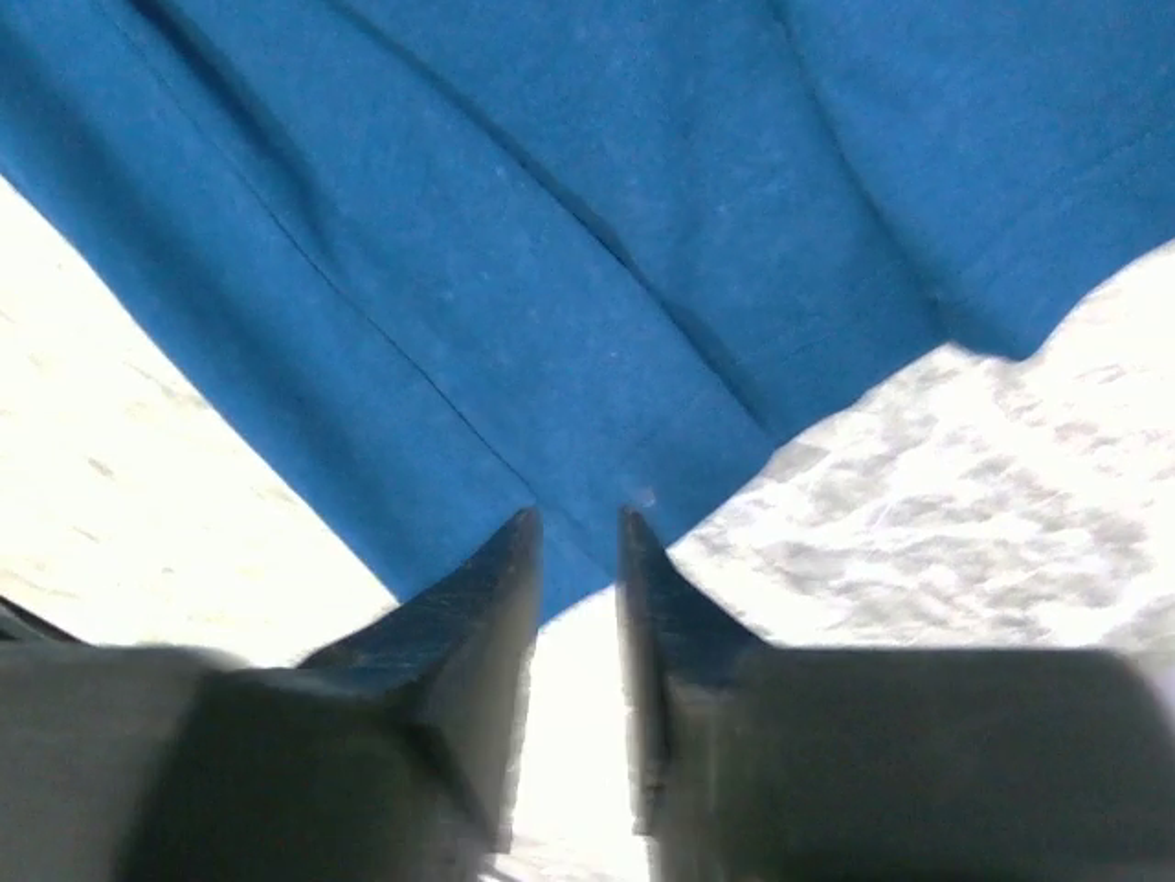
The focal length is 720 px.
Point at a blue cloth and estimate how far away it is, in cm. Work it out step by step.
Position in the image: (487, 258)
Edges: (129, 309), (1069, 309)
Size in the image = 1069 − 129 = 940 px
Actual size ≈ 23.9 cm
Depth = focal length × actual size / size in the image = 720 × 23.9 / 940 = 18.3 cm
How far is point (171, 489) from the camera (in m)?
0.222
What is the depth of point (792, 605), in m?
0.225
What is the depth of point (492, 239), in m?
0.179
